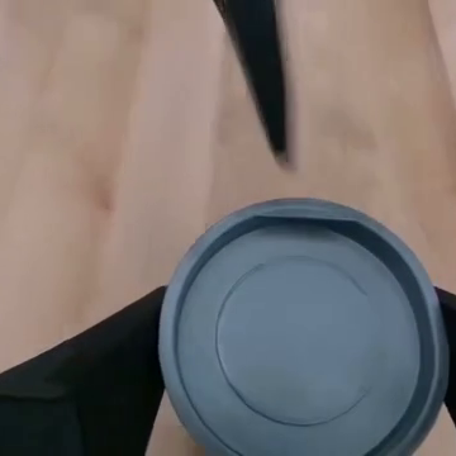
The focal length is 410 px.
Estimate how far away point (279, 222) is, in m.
0.089
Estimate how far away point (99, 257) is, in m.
0.178
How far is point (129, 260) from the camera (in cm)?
17.8
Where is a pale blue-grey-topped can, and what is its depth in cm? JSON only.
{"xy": [304, 352], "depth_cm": 8.3}
